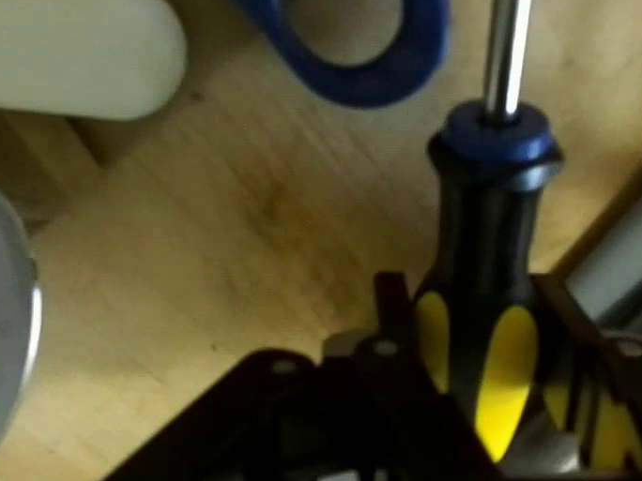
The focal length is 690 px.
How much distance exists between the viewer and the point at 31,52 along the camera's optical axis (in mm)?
136

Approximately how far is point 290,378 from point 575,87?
9.4 cm

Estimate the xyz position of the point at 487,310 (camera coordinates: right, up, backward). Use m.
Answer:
(0.035, -0.015, -0.143)

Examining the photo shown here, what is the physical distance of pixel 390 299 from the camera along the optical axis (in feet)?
0.492

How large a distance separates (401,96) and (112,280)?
9.2 cm

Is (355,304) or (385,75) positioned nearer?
(385,75)

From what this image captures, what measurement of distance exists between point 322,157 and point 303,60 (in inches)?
1.07

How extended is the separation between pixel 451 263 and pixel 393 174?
33 millimetres

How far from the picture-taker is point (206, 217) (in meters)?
0.175

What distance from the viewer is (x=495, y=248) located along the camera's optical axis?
0.448 ft

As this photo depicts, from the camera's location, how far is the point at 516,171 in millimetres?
130

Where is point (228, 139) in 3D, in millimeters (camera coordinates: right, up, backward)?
(-22, 24, -163)

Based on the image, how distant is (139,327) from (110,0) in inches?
3.62

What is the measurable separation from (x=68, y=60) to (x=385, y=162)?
0.073 metres

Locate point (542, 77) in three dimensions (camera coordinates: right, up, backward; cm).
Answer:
(5.0, 3.7, -15.4)

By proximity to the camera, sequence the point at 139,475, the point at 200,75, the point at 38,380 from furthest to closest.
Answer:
the point at 38,380 → the point at 200,75 → the point at 139,475

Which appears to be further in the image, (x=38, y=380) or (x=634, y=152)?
(x=38, y=380)

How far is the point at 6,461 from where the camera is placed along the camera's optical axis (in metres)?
0.223

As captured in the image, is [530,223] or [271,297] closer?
[530,223]

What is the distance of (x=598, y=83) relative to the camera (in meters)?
0.154

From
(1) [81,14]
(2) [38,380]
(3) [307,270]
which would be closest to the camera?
(1) [81,14]

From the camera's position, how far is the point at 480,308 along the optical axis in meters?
0.143

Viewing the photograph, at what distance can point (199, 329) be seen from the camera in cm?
19.3
